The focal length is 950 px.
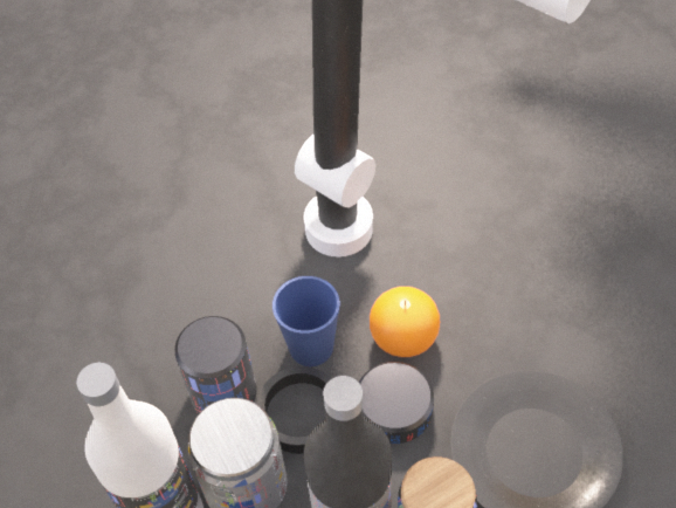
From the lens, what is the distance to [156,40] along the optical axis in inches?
55.47

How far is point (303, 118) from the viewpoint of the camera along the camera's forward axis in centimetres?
130.6

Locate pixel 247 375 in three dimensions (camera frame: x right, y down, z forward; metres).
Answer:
(-0.096, 0.128, 1.005)

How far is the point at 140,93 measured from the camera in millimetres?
1347

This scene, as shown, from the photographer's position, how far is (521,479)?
3.258 feet

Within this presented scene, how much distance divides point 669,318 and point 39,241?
0.77 metres

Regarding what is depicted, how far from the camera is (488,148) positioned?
1.26 meters

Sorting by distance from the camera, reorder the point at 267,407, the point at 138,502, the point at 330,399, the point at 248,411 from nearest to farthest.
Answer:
the point at 330,399 < the point at 138,502 < the point at 248,411 < the point at 267,407

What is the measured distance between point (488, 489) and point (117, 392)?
0.42 meters

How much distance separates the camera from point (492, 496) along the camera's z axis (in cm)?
97.4

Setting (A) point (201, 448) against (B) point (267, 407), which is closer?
(A) point (201, 448)

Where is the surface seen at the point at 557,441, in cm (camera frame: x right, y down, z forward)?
(23.3, 20.0, 101.5)

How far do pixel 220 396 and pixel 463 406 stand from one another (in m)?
0.26

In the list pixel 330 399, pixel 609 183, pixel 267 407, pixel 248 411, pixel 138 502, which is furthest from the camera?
pixel 609 183

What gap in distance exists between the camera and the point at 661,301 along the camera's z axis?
1115 mm

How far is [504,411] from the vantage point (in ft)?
3.40

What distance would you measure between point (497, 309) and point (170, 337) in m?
0.39

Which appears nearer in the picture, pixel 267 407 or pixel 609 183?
pixel 267 407

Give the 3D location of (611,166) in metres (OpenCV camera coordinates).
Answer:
(0.354, -0.113, 1.235)

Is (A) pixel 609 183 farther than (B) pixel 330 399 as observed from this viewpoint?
Yes

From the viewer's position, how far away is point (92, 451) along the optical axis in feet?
2.67

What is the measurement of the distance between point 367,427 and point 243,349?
0.23 metres

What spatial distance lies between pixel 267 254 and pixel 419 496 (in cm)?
42.4
